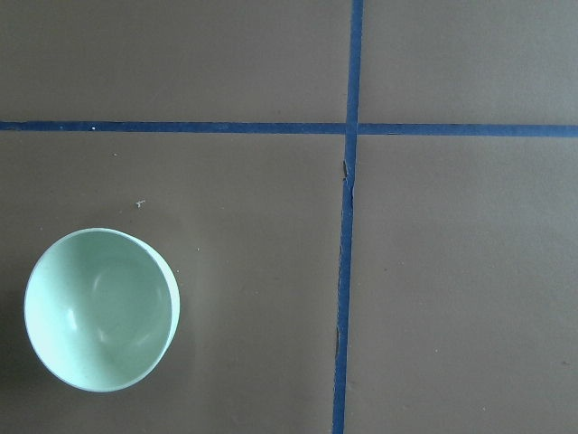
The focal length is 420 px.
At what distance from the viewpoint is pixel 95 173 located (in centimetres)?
41.2

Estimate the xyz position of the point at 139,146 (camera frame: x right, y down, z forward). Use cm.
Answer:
(-14.6, -6.8, 40.6)

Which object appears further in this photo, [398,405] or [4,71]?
[4,71]

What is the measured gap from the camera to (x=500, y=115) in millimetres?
359

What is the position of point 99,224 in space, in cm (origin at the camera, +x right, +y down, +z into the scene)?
(-18.7, 0.9, 41.1)

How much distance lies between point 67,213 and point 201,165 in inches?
5.77

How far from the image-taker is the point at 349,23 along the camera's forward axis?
0.379 meters

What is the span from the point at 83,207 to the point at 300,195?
216 mm

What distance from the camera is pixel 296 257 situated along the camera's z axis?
15.01 inches

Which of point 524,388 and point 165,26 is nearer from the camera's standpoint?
point 524,388

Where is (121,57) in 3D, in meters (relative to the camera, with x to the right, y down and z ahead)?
(-0.166, -0.156, 0.410)

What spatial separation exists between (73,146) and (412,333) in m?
0.369

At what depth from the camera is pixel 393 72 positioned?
37.2cm

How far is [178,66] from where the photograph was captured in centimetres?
40.2

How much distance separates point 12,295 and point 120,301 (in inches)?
4.88

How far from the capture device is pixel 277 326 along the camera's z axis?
0.382m

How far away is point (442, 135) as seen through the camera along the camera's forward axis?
36.5cm

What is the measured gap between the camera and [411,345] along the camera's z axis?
365 millimetres

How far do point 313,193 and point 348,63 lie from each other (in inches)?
4.76

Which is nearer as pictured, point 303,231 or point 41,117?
point 303,231

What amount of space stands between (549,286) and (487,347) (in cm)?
7.3
